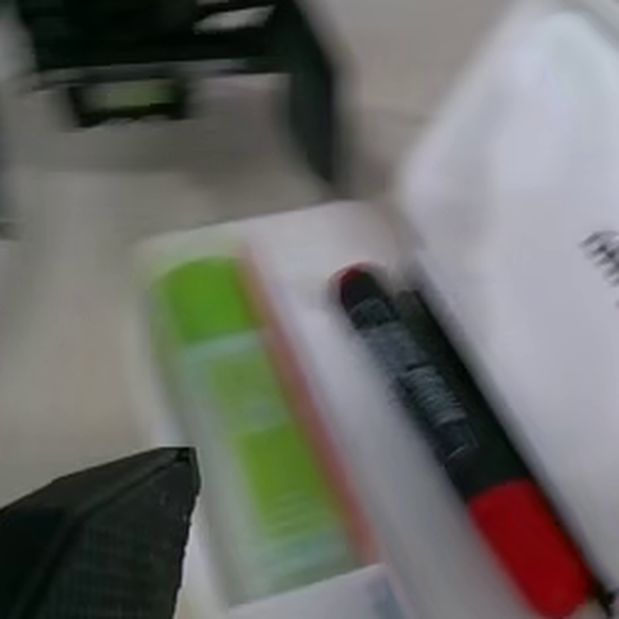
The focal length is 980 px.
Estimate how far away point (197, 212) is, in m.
0.336
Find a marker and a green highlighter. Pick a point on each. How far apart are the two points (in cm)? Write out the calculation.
Marker: pixel (504, 504), depth ≈ 23.5 cm
Green highlighter: pixel (281, 536), depth ≈ 24.3 cm
Difference across the image ≈ 5.6 cm
Depth difference = 24.3 − 23.5 = 0.8 cm
Total distance = √(difference across the image² + depth difference²) = √(5.6² + 0.8²) = 5.7 cm
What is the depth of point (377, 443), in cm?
26.7
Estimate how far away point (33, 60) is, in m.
0.270
